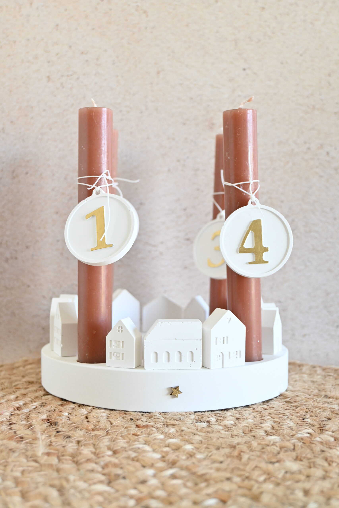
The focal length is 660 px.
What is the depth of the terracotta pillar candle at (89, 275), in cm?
46.8
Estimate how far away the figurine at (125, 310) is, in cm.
60.0
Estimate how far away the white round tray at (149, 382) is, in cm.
52.8
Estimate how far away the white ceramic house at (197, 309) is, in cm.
60.2
